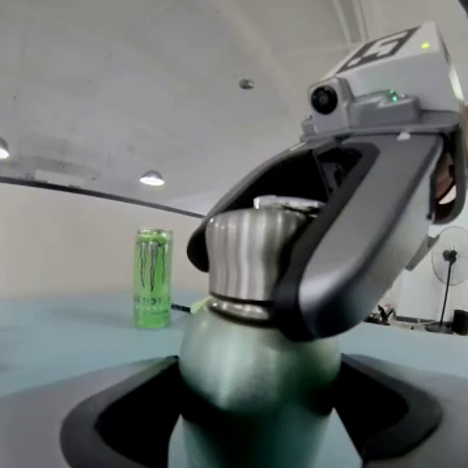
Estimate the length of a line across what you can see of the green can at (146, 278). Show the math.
True span ≈ 5.2 cm
Opposite edges: (133, 278), (170, 279)
Span in pixels = √((170 - 133)² + (279 - 278)²) = 37 px
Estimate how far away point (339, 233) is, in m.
0.044
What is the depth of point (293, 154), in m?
0.106
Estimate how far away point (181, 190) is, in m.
5.037
